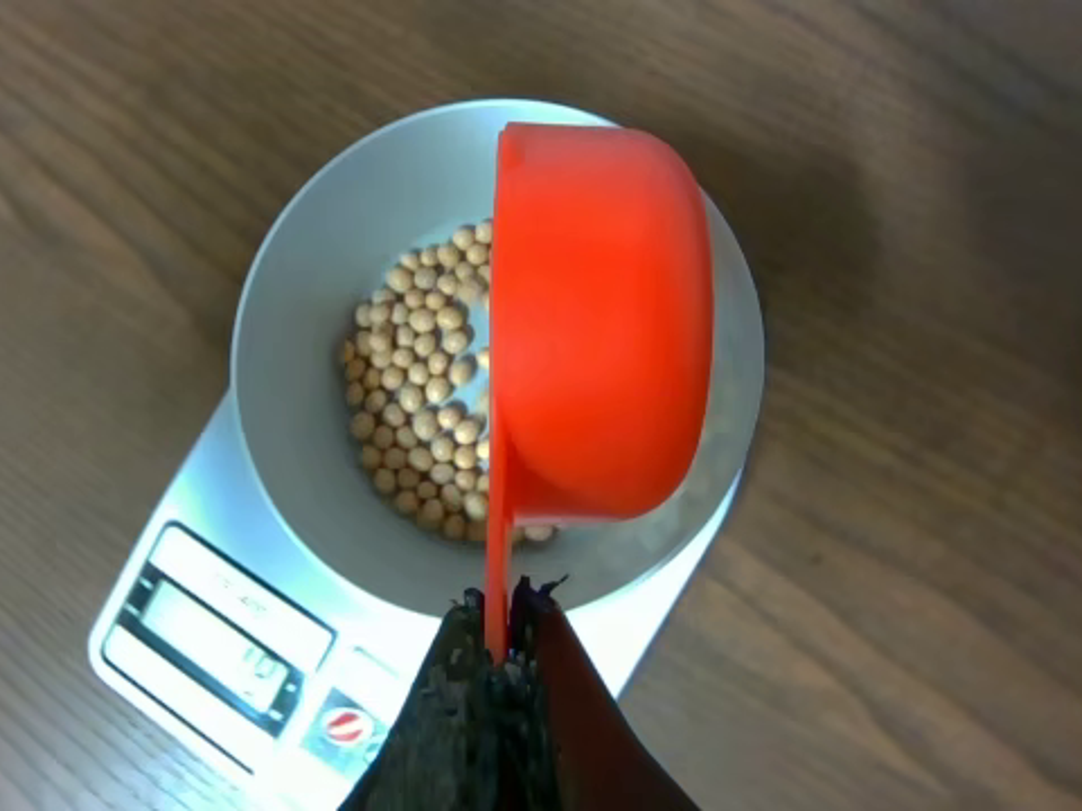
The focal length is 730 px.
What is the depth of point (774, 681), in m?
0.23
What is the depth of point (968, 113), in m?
0.24
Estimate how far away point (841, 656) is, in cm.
22.4
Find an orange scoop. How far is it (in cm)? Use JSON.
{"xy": [602, 305], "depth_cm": 8.9}
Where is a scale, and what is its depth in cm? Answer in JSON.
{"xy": [246, 645], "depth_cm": 23.1}
